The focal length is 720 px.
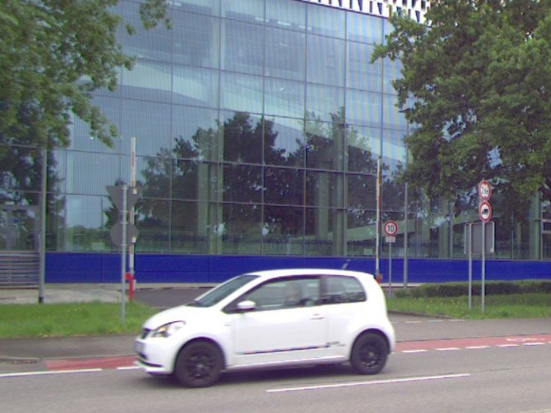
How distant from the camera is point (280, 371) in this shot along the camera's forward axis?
10000 millimetres

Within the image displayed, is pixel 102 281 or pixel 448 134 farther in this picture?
pixel 102 281

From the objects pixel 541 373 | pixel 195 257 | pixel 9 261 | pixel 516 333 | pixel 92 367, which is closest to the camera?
pixel 541 373

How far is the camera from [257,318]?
9.65 m

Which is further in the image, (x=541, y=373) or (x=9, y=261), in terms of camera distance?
(x=9, y=261)

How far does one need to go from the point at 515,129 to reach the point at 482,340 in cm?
905

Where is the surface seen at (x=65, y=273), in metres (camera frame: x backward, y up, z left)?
(-40.16, -3.42, 10.66)

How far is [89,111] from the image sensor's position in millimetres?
18832

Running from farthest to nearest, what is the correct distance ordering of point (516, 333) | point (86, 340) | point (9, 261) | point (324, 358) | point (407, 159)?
point (9, 261)
point (407, 159)
point (516, 333)
point (86, 340)
point (324, 358)

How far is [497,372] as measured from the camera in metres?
9.42

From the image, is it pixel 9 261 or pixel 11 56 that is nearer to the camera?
pixel 11 56

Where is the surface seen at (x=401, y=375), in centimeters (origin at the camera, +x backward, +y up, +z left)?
(-921, -212, -165)

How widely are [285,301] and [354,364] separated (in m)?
1.76

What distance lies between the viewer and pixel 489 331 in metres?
16.2

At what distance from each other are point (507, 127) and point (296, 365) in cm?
1325

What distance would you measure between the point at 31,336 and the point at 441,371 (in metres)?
9.04

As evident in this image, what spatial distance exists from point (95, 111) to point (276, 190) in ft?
136

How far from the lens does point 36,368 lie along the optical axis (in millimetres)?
11090

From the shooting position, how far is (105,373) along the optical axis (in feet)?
34.1

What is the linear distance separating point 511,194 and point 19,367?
64.2 ft

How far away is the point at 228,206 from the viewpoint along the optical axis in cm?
5941

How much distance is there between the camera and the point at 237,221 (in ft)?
198

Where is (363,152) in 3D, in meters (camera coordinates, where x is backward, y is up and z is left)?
(-64.44, 4.65, -7.94)
